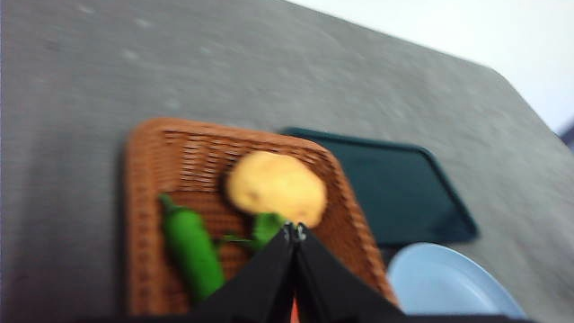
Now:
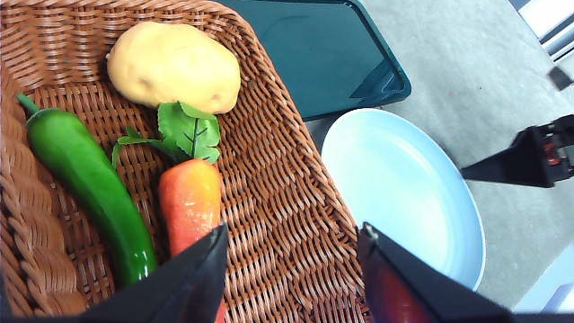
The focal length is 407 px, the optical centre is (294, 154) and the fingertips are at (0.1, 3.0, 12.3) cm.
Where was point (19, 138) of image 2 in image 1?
[158, 224]
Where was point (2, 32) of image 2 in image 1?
[159, 149]
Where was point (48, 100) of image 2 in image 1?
[176, 201]
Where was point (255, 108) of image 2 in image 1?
[335, 228]
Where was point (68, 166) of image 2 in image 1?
[187, 251]
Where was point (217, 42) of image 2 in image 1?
[310, 171]
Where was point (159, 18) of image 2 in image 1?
[268, 149]
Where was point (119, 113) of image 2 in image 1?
[225, 218]
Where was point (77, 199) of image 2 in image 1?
[185, 280]
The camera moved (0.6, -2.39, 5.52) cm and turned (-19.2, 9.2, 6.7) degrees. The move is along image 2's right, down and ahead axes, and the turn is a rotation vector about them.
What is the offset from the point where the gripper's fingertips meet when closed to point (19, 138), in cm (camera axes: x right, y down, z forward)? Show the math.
Match in image 1: (158, 224)
Lens distortion: small
Without the rotation = (158, 224) rotated by (19.2, -9.2, -6.7) degrees = (83, 107)
Shift in x = 83 - 19 = 64 px
Pixels from centre = 83 - 294 = -211 px
Depth = (focal length * move right - pixels from centre * move ahead) / shift = (407 * 0.6 - (-211) * 5.52) / 64 = (244.2 - (-1164.72)) / 64 = 1408.92 / 64 = 22.0 cm
Right of the camera = (x - centre x) * depth / focal length = (19 - 294) * 22.0 / 407 = -14.9 cm
Down from the camera = (y - centre y) * depth / focal length = (138 - 154) * 22.0 / 407 = -0.9 cm
From the fingertips = (right, down, depth) - fingertips = (-14.9, -0.9, 22.0) - (0.1, 3.0, 12.3) = (-15.0, -3.9, 9.7) cm
Is that point where the fingertips would close? no
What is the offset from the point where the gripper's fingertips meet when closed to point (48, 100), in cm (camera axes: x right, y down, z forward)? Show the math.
Match in image 1: (176, 201)
Lens distortion: small
Without the rotation = (176, 201) rotated by (19.2, -9.2, -6.7) degrees = (97, 80)
Shift in x = 97 - 48 = 49 px
Pixels from centre = 97 - 294 = -197 px
Depth = (focal length * move right - pixels from centre * move ahead) / shift = (407 * 0.6 - (-197) * 5.52) / 49 = (244.2 - (-1087.44)) / 49 = 1331.64 / 49 = 27.2 cm
Right of the camera = (x - centre x) * depth / focal length = (48 - 294) * 27.2 / 407 = -16.4 cm
Down from the camera = (y - centre y) * depth / focal length = (100 - 154) * 27.2 / 407 = -3.6 cm
From the fingertips = (right, down, depth) - fingertips = (-16.4, -3.6, 27.2) - (0.1, 3.0, 12.3) = (-16.5, -6.6, 14.9) cm
Is that point where the fingertips would close? no
